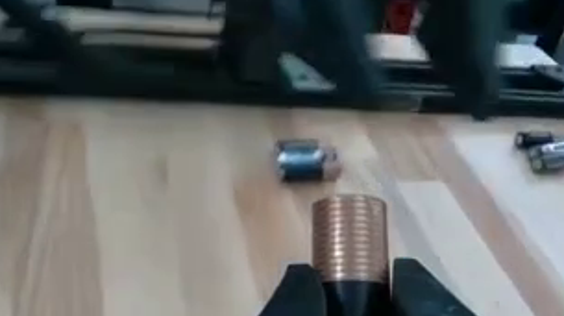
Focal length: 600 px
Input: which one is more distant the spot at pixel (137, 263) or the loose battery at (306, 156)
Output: loose battery at (306, 156)
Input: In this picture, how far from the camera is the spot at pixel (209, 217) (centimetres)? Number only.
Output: 40.2
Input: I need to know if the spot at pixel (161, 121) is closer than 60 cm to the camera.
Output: Yes.
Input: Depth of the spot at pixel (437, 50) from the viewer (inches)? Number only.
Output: 8.0
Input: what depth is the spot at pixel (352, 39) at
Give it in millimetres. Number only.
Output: 171
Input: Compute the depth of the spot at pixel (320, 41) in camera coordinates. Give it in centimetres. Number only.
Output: 18.1
